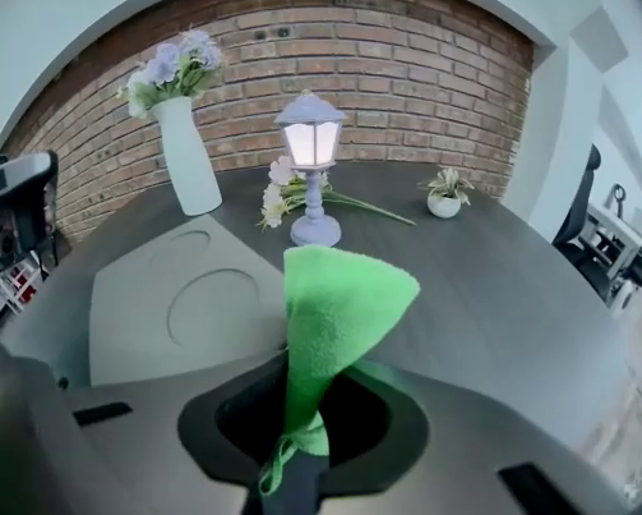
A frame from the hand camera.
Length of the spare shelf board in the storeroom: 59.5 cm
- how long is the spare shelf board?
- The spare shelf board is 59.5 cm long.
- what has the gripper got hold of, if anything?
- a green cloth
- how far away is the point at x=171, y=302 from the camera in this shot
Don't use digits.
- fourteen centimetres
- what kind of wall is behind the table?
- It's a curved-looking brick wall.
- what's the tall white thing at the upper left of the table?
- It's a white vase with pale purple and white flowers in it.
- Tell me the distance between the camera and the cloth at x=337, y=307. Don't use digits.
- nine centimetres
